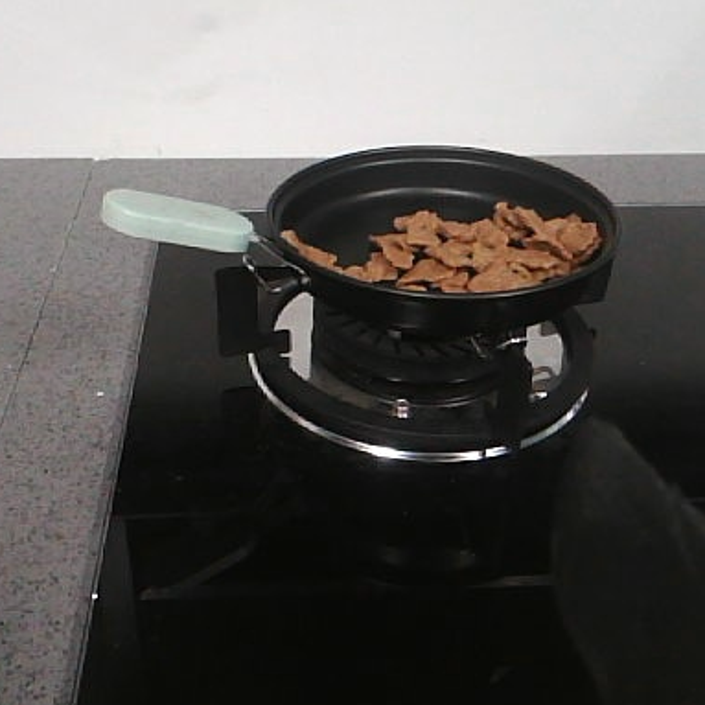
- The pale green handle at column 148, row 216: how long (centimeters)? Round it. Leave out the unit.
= 6
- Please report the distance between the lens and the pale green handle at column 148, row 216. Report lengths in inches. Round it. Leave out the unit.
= 14
